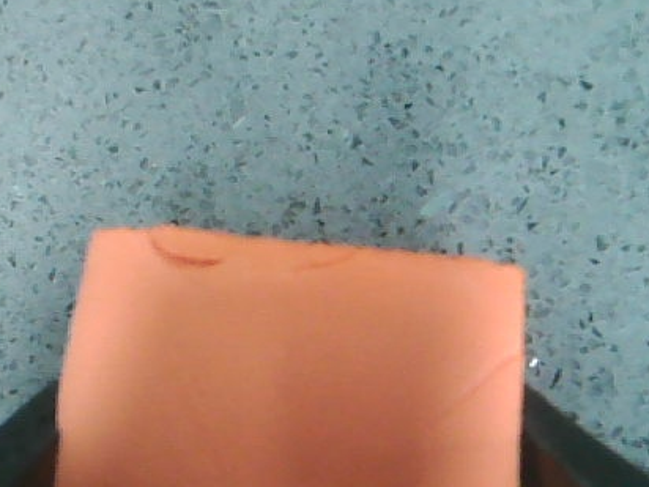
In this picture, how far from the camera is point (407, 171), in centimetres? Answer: Around 16.9 cm.
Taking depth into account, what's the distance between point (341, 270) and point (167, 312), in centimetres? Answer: Around 2.4 cm.
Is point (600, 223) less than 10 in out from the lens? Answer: Yes.
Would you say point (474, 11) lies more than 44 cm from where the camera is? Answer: No.
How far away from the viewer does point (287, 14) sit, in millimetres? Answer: Around 184 mm.
